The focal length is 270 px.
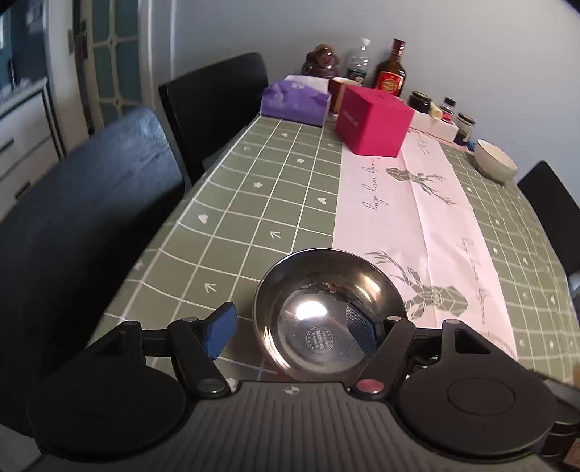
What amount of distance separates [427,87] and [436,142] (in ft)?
0.67

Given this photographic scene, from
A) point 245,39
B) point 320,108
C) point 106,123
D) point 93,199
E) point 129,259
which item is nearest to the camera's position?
point 93,199

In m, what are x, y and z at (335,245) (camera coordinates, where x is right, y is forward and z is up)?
(0.058, 0.349, -0.005)

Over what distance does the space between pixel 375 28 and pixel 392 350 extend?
2.894 feet

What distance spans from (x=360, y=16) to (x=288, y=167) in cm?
59.9

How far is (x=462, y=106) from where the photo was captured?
0.69 meters

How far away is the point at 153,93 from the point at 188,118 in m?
0.75

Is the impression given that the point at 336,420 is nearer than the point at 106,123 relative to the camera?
Yes

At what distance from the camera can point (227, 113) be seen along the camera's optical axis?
0.53m

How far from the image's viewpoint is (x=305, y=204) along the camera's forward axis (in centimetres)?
39.5

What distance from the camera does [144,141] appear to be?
1.037 feet

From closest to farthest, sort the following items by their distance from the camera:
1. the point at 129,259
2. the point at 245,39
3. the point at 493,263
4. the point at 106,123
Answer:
the point at 129,259, the point at 493,263, the point at 245,39, the point at 106,123

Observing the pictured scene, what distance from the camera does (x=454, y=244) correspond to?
1.265 ft

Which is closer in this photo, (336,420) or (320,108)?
(336,420)

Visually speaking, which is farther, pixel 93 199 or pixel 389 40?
pixel 389 40

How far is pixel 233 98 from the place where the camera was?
542 millimetres

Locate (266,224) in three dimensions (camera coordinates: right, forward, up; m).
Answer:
(-0.031, 0.357, 0.023)

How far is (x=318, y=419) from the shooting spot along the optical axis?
0.159 ft

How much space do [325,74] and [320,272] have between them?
2.075ft

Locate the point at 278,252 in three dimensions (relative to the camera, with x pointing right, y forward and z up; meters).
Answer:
(-0.015, 0.329, -0.013)

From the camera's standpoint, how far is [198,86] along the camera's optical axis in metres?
0.44

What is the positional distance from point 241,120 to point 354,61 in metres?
0.41

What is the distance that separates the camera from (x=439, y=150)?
64.4 cm
